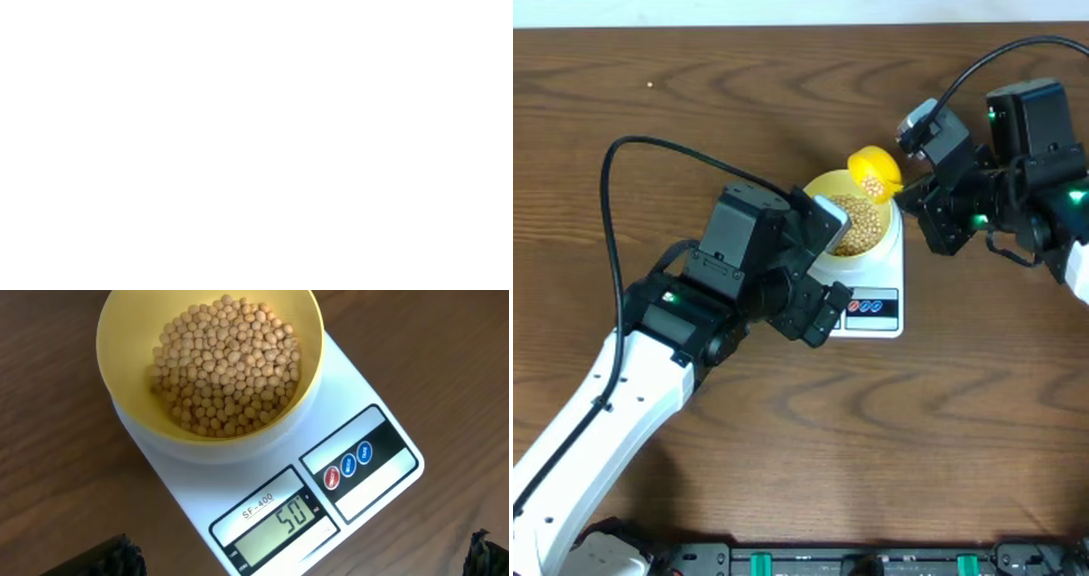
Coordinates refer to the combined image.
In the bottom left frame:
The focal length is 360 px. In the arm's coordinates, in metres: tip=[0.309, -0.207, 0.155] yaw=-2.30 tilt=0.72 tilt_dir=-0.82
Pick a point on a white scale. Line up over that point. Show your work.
White scale: pixel (376, 492)
Where the gripper would land: (287, 544)
Error right in the image ≈ 0.060 m
Error up in the image ≈ 0.035 m
Image right, in the arm's axes = (cos(yaw), sin(yaw)) = (cos(-2.30), sin(-2.30)) = (-0.666, -0.746)
Image up, in the arm's axes = (-sin(yaw), cos(yaw)) = (0.746, -0.666)
Move = error right × image right + error up × image up = 0.060 × (-0.666, -0.746) + 0.035 × (0.746, -0.666) = (-0.014, -0.068) m
New position = tip + move = (0.309, -0.207) + (-0.014, -0.068) = (0.295, -0.275) m
Length of the move = √((-0.014)² + (-0.068)²) = 0.069 m
Lined up already (within 0.02 m)? 0.069 ≥ 0.02, so no
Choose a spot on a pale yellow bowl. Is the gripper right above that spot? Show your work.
Pale yellow bowl: pixel (127, 300)
Where the gripper would land: (287, 544)
Error right in the image ≈ -0.092 m
Error up in the image ≈ 0.127 m
Image right, in the arm's axes = (cos(yaw), sin(yaw)) = (cos(-2.30), sin(-2.30)) = (-0.666, -0.746)
Image up, in the arm's axes = (-sin(yaw), cos(yaw)) = (0.746, -0.666)
Move = error right × image right + error up × image up = -0.092 × (-0.666, -0.746) + 0.127 × (0.746, -0.666) = (0.156, -0.016) m
New position = tip + move = (0.309, -0.207) + (0.156, -0.016) = (0.465, -0.223) m
Length of the move = √(0.156² + (-0.016)²) = 0.157 m
Lined up (within 0.02 m)? 0.157 ≥ 0.02, so no
